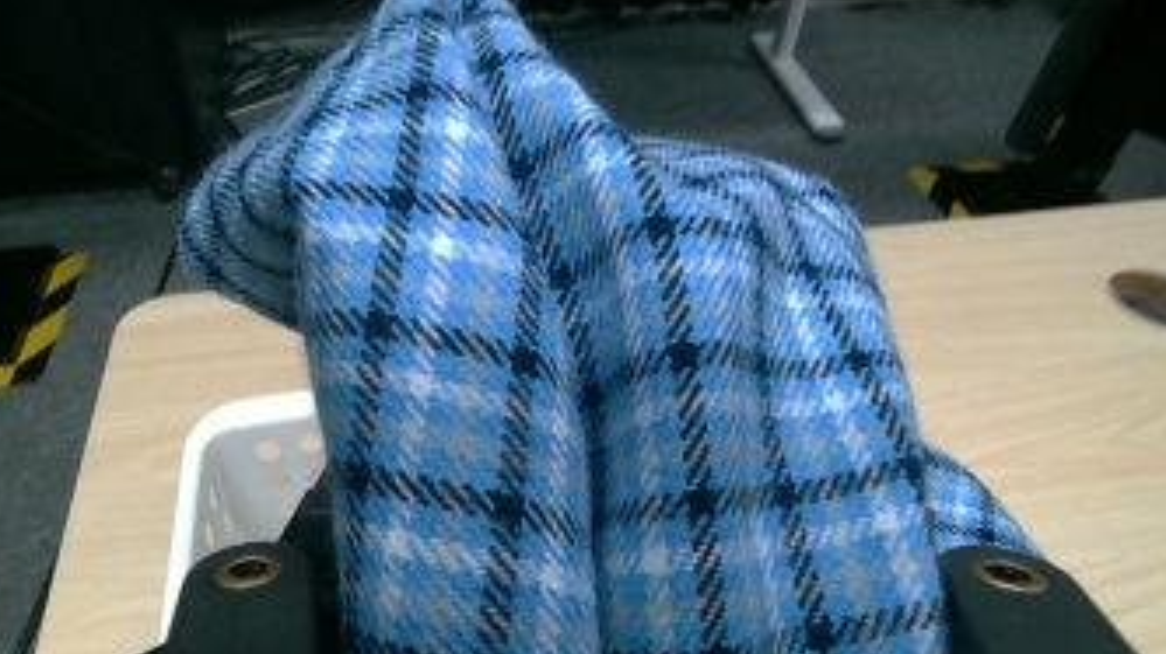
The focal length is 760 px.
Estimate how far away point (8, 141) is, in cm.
142.8
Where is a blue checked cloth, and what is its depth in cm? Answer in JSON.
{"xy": [600, 445], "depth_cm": 5.9}
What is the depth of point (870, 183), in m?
1.599
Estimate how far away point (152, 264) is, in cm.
141.4
